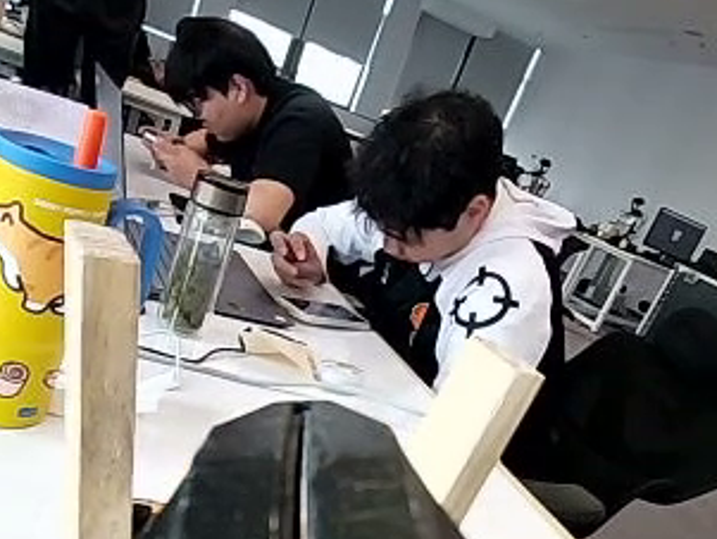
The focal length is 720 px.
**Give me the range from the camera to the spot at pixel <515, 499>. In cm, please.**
73.6 centimeters

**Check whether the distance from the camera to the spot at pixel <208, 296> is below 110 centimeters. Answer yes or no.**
yes

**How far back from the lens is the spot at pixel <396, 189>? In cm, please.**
97.9 centimeters

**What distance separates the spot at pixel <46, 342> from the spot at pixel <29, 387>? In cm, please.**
3.9 centimeters

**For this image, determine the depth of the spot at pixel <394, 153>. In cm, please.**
98.0 centimeters

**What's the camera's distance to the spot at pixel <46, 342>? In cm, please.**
50.0 centimeters

